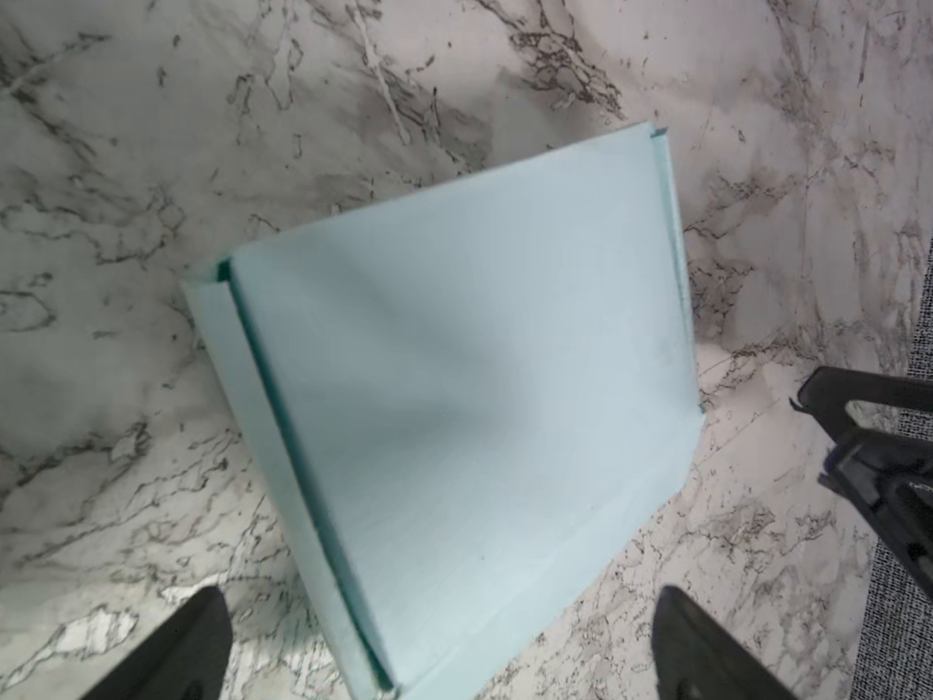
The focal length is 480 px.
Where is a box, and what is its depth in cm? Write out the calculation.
Pixel: (471, 421)
Edges: (421, 191), (511, 658)
Span in the image = sqrt((511 - 421)**2 + (658 - 191)**2) = 476 px
Actual span ~ 12.7 cm
Depth = focal length * actual span / span in the image = 480 * 12.7 / 476 = 12.8 cm
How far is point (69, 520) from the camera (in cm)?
11.3
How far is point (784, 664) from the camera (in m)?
0.392
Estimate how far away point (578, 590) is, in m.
0.160
